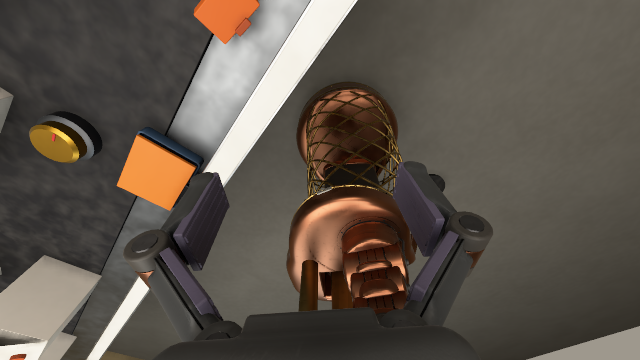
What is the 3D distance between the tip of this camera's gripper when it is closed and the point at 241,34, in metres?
0.396

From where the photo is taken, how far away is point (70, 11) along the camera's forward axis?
418 mm

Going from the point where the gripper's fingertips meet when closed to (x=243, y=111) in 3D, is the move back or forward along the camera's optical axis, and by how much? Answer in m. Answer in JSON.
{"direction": "forward", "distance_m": 0.264}

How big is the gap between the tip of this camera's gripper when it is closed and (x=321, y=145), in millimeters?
1178

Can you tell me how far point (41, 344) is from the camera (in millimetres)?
697

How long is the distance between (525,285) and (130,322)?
440.8 cm

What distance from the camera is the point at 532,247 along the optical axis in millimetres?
2063

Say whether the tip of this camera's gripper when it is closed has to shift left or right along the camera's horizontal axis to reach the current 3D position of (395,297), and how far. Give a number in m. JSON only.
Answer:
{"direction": "right", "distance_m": 0.153}

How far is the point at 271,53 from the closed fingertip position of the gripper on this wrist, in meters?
0.423

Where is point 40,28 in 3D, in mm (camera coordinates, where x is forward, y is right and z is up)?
(433, -504, 273)

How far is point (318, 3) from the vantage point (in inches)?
11.99

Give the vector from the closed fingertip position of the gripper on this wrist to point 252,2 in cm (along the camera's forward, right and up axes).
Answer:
(25.5, -10.5, 29.2)

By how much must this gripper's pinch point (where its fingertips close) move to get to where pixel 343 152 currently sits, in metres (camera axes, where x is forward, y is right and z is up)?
(1.187, 0.135, 0.154)

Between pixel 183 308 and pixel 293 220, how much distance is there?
0.638 meters

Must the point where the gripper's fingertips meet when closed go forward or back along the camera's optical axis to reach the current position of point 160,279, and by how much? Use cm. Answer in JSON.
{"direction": "back", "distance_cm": 5.3}

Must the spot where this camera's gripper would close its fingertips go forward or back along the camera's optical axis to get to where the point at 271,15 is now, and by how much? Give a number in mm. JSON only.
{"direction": "forward", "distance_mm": 295}

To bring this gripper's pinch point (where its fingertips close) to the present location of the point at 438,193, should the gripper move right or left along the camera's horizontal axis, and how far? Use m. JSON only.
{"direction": "right", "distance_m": 0.058}

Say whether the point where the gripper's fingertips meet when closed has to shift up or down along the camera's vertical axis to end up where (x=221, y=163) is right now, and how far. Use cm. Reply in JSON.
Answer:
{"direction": "up", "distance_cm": 3.3}

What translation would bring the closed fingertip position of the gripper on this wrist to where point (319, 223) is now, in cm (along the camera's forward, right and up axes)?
(51.6, 0.4, -11.6)

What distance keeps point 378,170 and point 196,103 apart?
1049 mm
